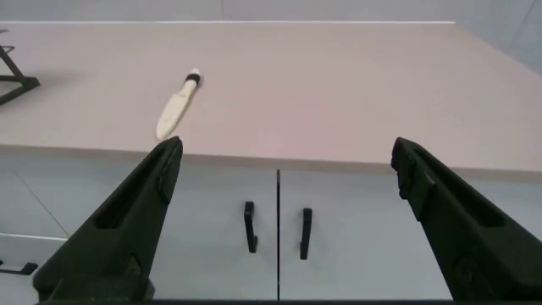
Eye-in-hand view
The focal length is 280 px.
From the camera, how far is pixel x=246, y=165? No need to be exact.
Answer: approx. 12 inches
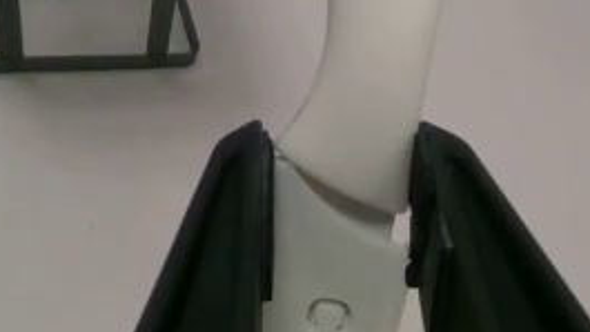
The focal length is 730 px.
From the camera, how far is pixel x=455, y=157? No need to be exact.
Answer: approx. 4 inches
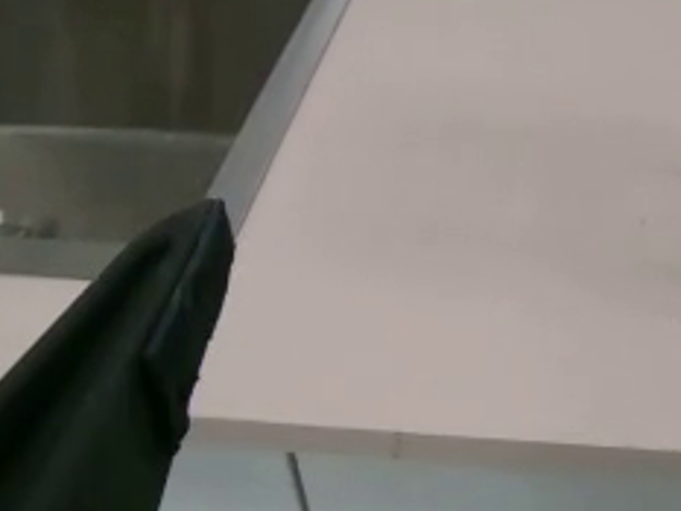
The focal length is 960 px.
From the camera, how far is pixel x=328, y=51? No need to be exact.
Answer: approx. 21 inches
